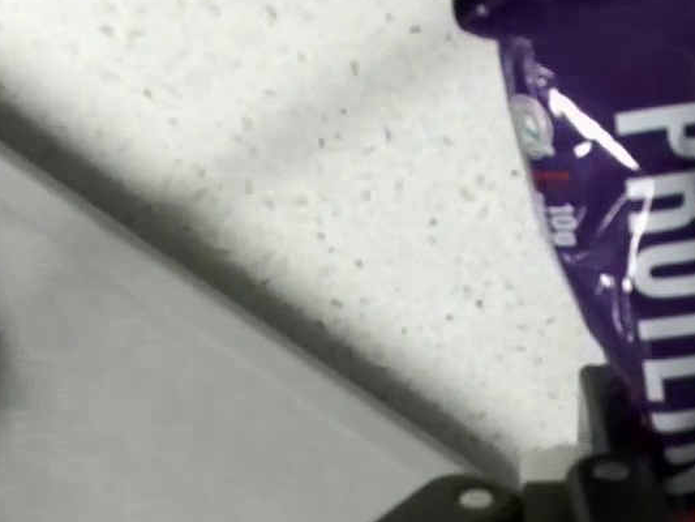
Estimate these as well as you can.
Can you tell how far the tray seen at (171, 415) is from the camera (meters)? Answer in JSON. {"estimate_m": 0.262}
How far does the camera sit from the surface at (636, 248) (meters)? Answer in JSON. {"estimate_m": 0.119}
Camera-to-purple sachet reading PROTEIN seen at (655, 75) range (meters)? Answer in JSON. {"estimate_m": 0.109}
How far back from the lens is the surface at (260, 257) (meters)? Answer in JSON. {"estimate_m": 0.243}
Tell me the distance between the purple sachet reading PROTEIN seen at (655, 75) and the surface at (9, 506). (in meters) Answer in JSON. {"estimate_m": 0.233}
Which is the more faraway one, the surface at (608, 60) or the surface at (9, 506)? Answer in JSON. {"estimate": "surface at (9, 506)"}
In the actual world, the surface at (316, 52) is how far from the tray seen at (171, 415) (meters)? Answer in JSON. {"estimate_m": 0.105}
